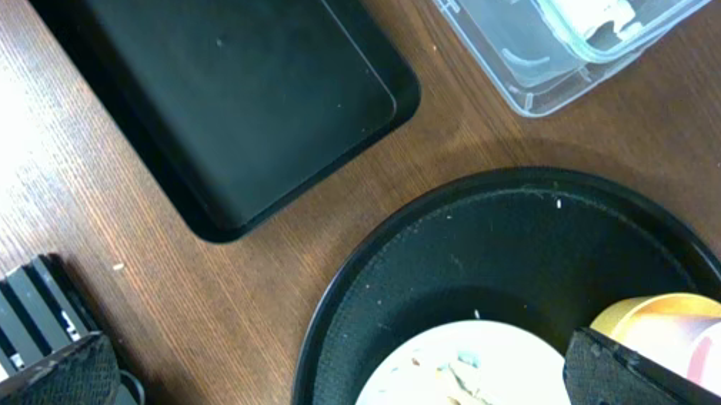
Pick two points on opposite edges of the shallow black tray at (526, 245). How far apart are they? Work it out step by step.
Actual size ≈ 30.5 cm
Edge pixels: (304, 344), (679, 223)
Size in pixels = √((679 - 304)² + (344 - 223)²) = 394 px
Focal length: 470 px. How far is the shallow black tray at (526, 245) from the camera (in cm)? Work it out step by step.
Depth = focal length · actual size / size in pixels = 470 · 30.5 / 394 = 36.4 cm
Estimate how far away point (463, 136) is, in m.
0.370
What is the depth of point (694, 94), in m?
0.389
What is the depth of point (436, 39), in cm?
37.3
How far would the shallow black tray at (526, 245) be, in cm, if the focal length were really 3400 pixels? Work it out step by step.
Depth = focal length · actual size / size in pixels = 3400 · 30.5 / 394 = 263.2 cm
